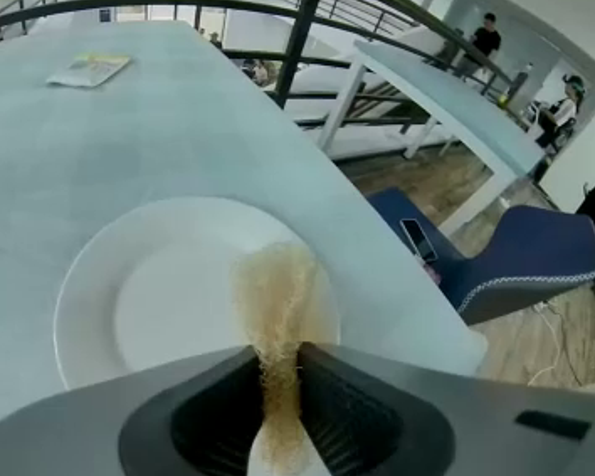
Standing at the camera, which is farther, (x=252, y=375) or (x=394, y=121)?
(x=394, y=121)

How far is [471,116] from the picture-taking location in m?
0.787

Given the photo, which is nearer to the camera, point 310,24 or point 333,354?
point 333,354

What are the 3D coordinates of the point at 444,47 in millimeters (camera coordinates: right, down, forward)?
(2465, -3057, 3233)

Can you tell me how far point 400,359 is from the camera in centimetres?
15.2

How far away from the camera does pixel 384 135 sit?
178.2 centimetres

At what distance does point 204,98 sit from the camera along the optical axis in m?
0.251

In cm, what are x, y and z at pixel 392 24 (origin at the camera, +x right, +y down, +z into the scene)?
(193.0, -412.1, 388.2)

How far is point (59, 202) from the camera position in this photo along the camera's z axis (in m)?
0.130

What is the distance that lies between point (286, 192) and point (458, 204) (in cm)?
213.3

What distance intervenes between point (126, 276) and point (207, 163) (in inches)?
4.40

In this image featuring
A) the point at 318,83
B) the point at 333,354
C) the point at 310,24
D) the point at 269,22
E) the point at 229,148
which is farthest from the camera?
the point at 269,22

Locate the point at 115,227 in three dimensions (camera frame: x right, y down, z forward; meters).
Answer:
(-0.105, -0.005, 0.126)

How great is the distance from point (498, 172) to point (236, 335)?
0.837m

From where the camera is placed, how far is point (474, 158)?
2.654 m

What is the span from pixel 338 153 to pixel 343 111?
0.347 m

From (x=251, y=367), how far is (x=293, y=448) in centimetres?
5.3

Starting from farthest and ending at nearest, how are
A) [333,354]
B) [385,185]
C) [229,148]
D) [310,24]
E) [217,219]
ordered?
[385,185] > [310,24] > [229,148] > [217,219] > [333,354]

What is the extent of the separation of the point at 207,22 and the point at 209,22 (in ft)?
0.163

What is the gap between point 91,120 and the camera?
0.181m

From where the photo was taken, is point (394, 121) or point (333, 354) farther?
point (394, 121)

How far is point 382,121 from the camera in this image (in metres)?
1.670

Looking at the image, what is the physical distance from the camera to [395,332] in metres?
0.162
